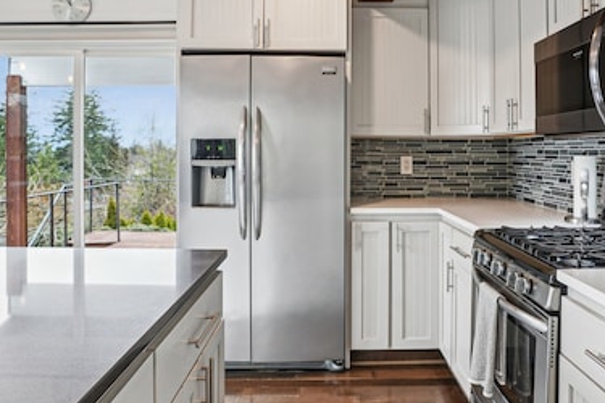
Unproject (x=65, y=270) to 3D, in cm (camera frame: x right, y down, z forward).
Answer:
(-62, 18, 147)

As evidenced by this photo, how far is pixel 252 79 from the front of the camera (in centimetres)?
294

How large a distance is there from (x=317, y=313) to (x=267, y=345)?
0.33m

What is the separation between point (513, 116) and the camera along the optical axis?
2.61 m

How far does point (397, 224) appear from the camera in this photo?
3.04m

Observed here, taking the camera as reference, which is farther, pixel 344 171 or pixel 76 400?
pixel 344 171

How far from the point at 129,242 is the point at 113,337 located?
3.07m

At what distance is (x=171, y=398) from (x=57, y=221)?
10.1 feet

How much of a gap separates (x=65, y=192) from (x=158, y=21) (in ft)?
4.54

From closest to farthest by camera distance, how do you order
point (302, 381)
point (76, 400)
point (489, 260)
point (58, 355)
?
1. point (76, 400)
2. point (58, 355)
3. point (489, 260)
4. point (302, 381)

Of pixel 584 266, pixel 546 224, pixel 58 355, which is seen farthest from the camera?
pixel 546 224

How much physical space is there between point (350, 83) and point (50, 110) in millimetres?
2201

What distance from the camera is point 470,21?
302cm

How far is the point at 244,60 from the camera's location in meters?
2.94

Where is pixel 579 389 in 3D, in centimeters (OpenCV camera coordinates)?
(71, 48, 136)

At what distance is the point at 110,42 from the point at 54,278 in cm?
281

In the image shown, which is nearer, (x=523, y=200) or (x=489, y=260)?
(x=489, y=260)

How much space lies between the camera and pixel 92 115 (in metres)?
3.85

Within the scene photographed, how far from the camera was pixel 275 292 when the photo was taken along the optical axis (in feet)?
9.96

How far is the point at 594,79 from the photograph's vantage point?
1694 millimetres

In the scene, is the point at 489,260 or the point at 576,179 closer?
the point at 489,260

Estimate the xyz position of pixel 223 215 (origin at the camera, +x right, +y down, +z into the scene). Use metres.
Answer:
(-0.44, 0.07, 3.02)

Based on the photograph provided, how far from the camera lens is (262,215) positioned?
2989mm
